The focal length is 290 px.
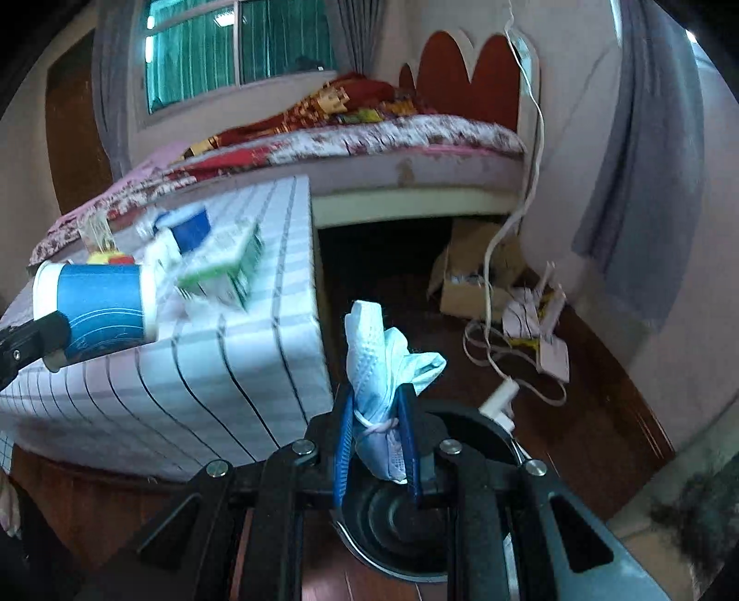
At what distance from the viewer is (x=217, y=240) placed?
0.24 m

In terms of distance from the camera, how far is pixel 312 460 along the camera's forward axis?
75 mm

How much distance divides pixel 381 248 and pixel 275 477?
1.15 meters

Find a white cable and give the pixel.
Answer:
[490,359]

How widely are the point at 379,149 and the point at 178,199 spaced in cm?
55.0

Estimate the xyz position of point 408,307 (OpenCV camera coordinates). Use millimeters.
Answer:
(115, -33, 885)

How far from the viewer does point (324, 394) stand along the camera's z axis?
0.25 meters

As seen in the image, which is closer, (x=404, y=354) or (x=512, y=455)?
(x=404, y=354)

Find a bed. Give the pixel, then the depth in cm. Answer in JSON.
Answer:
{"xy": [416, 153], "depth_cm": 67.1}

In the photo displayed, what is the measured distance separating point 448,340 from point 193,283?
2.285 ft

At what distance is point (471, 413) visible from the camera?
34.7 centimetres

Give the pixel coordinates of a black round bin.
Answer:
(402,523)

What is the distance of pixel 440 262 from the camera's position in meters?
0.97

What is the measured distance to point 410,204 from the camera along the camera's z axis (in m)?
0.78

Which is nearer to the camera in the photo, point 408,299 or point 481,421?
point 481,421

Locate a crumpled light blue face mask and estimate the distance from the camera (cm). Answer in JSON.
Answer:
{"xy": [386, 356], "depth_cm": 10.5}

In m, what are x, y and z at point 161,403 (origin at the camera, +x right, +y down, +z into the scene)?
(-0.193, 0.078, 0.199)

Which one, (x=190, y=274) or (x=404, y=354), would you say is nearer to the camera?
(x=404, y=354)

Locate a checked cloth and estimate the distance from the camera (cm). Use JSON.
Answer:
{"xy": [208, 370], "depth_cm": 19.4}

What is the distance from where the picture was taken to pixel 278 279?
24.2cm

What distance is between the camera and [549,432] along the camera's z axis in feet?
1.76

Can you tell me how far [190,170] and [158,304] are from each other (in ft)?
1.85

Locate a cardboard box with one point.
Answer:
(467, 278)
